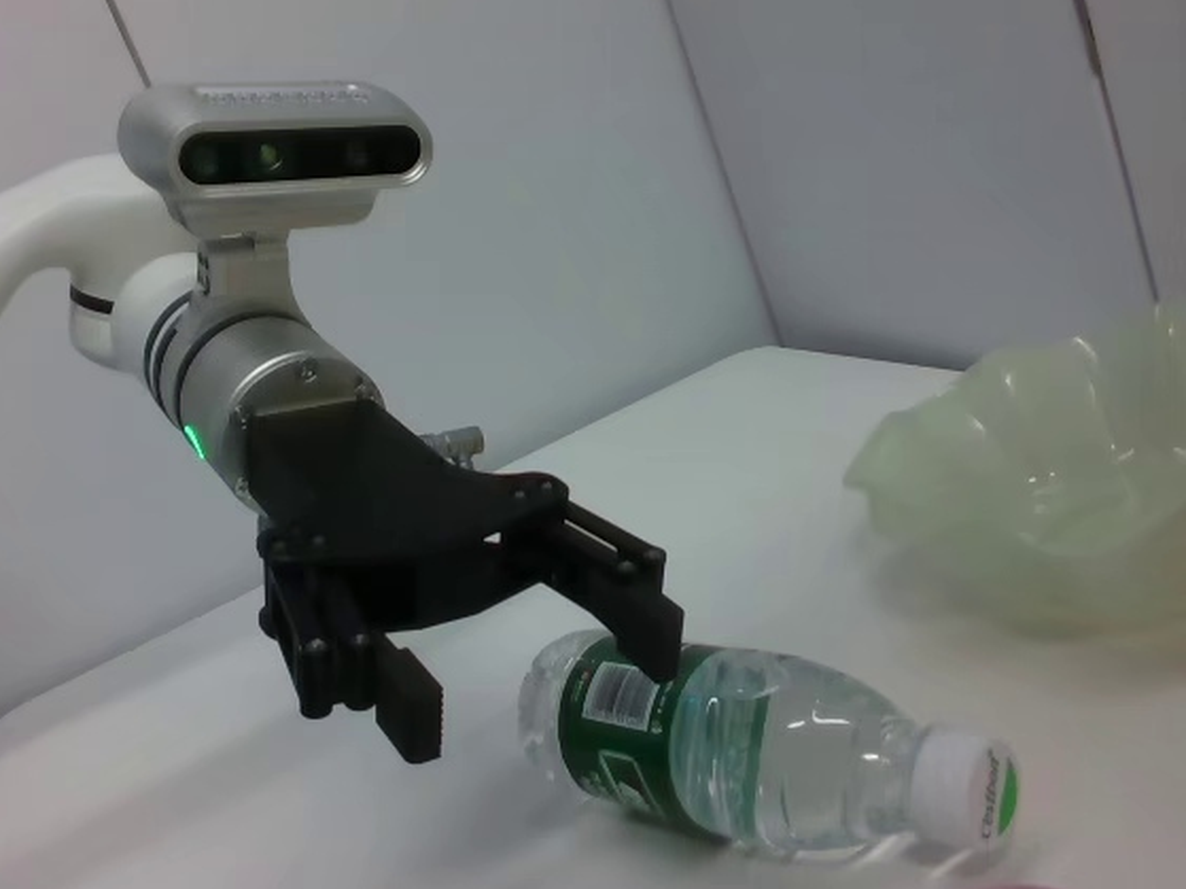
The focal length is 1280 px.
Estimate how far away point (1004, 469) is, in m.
0.59
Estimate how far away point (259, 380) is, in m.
0.40
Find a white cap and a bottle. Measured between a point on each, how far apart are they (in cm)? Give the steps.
White cap: at (966, 783), depth ≈ 35.5 cm
Bottle: at (769, 752), depth ≈ 39.5 cm
Difference in the image plane ≈ 4.6 cm
Depth difference = 39.5 - 35.5 = 4.0 cm
Total distance = √(difference in the image plane² + depth difference²) = √(4.6² + 4.0²) = 6.1 cm
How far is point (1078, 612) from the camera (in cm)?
46.2
